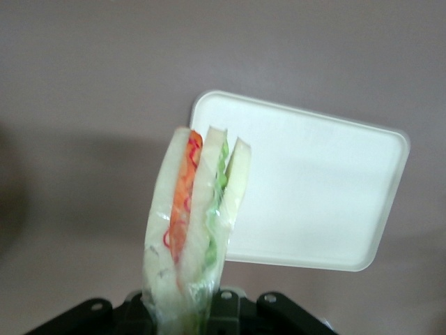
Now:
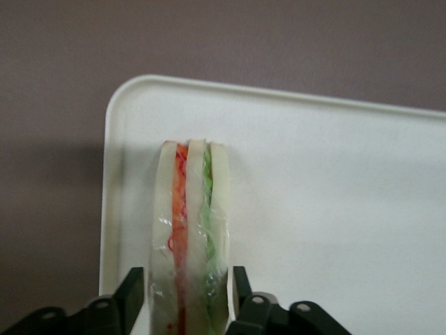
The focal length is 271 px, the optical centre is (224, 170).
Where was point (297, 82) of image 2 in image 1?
[288, 99]
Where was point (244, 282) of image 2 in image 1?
on the gripper
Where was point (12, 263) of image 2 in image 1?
[132, 181]
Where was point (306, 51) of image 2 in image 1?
[293, 84]
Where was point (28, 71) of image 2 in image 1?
[154, 81]
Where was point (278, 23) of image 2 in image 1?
[281, 68]
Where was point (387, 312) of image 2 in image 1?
[321, 223]
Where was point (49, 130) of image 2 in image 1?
[161, 112]
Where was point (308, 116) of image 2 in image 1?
[291, 117]
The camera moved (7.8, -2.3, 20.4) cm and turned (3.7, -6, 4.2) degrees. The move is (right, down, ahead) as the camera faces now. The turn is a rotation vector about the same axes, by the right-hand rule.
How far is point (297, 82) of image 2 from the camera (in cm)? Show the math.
Match in image 1: (288, 99)
Lens distortion: small
Corrected for the turn = (288, 99) rotated by (-3.7, 6, -4.2) degrees = (313, 110)
Parallax in y = 110 - 82 = 28 px
Pixels from centre = 110 - 170 = -60 px
Depth = (focal length · move down - pixels from centre · move ahead) / parallax = (271 · (-2.3) - (-60) · 20.4) / 28 = (-623.3 - (-1224)) / 28 = 600.7 / 28 = 21.5 cm
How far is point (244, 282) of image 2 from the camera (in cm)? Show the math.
Match in image 1: it moves with the camera, so can't triangulate
Estimated depth ≈ 13.0 cm
